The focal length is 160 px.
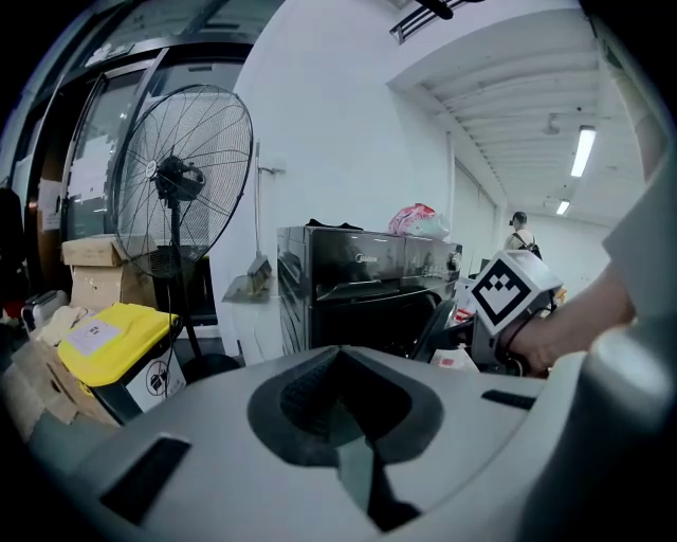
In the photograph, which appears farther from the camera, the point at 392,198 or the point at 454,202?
the point at 454,202

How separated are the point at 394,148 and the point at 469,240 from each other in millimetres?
2335

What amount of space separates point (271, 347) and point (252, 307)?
0.848 feet

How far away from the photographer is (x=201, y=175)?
515 millimetres

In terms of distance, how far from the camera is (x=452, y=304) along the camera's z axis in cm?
29.7

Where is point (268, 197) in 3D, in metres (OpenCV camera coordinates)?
(-0.400, -0.411, 0.810)

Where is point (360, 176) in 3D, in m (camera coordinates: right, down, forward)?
(0.152, -0.682, 1.053)

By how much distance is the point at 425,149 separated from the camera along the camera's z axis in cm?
133.6

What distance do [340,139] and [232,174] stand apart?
735 millimetres

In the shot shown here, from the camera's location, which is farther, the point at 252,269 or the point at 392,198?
the point at 392,198

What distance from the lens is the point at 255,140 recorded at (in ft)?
2.25

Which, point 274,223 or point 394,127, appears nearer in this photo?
point 274,223

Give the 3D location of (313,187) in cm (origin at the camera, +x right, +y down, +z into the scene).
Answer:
(-15.9, -51.5, 92.3)

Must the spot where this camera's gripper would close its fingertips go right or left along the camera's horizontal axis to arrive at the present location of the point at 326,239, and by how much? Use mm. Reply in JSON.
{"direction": "left", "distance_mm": 29}

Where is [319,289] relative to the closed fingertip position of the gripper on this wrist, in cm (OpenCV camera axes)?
(-4.1, -2.0, 16.0)

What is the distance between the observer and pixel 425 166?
1.38 metres

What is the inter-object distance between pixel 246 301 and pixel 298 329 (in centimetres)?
48.6

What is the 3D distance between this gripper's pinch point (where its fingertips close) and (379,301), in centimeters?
23.4

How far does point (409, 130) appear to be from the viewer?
118.5cm

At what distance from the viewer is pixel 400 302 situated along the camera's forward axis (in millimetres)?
362

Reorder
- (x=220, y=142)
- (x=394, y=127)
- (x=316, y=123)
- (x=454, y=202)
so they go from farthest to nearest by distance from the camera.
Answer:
(x=454, y=202) > (x=394, y=127) > (x=316, y=123) > (x=220, y=142)

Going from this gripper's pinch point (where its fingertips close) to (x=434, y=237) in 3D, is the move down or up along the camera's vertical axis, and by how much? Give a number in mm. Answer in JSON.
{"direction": "up", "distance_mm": 156}

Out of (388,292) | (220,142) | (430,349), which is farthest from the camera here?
(220,142)

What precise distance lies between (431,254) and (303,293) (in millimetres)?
331

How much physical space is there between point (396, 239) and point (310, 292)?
0.659 ft

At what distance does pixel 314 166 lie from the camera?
35.12 inches

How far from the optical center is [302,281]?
29.2cm
